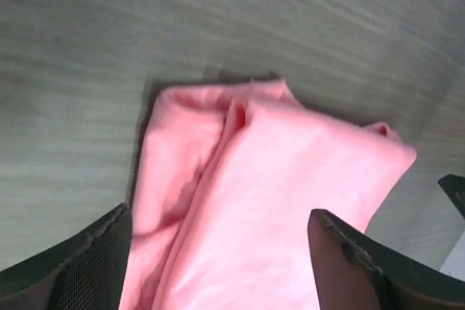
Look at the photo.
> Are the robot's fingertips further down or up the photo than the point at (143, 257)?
up
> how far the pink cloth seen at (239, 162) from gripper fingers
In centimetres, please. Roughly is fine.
6 centimetres
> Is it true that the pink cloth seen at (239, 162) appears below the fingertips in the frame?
no
